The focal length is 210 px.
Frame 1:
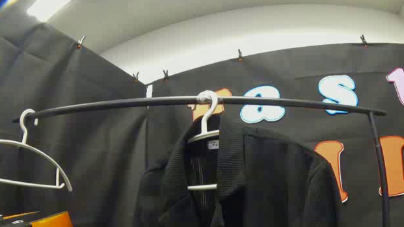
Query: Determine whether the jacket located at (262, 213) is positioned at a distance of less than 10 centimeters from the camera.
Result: No.
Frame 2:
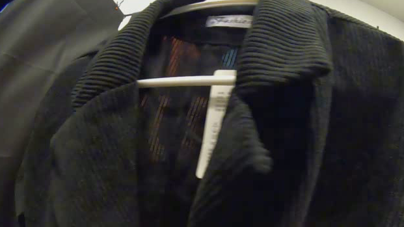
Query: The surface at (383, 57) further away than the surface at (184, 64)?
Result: No.
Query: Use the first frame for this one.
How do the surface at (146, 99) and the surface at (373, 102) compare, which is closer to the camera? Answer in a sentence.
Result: The surface at (146, 99) is in front.
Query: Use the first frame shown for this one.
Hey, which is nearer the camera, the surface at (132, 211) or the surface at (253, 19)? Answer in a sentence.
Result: I'd say the surface at (132, 211).
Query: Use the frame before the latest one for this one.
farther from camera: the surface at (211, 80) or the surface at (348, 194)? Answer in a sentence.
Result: The surface at (211, 80) lies farther out.
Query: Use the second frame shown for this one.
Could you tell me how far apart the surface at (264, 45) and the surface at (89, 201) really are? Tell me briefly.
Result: Approximately 13.4 centimeters.
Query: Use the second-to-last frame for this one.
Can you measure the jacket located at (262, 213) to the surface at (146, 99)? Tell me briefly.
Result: About 32.2 centimeters, straight-line.
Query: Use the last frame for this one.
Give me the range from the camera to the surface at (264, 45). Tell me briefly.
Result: About 9.2 centimeters from the camera.
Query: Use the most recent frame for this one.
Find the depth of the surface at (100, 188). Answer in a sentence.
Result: The camera is 10.7 centimeters from the surface at (100, 188).
